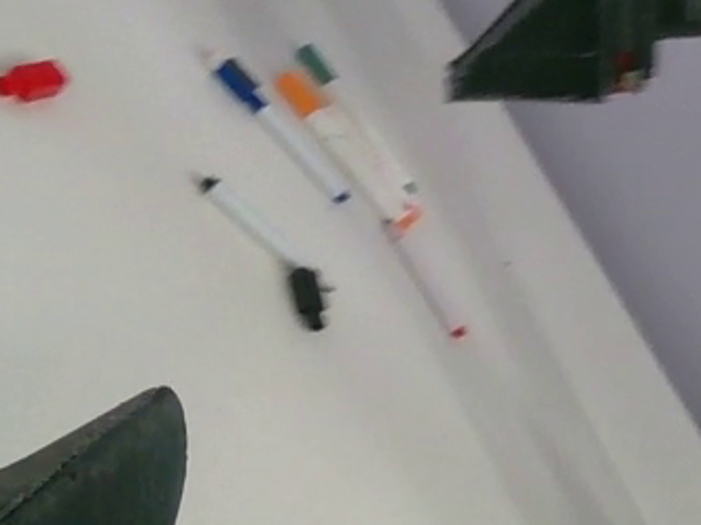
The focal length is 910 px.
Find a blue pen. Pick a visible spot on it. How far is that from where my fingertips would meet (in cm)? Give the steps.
Where the fingertips would meet: at (450, 411), depth ≈ 14.9 cm
Blue pen: at (234, 77), depth ≈ 51.8 cm
Ahead = object depth - fingertip depth = 51.8 - 14.9 = 36.9 cm
Right of the fingertips ≈ -12.7 cm
Down from the fingertips ≈ -14.6 cm
Straight-line distance = sqrt(ahead^2 + right^2 + down^2) = sqrt(36.9^2 + (-12.7)^2 + (-14.6)^2) = 41.7 cm
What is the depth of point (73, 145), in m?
0.403
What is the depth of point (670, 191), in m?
0.843
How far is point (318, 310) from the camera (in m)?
0.458
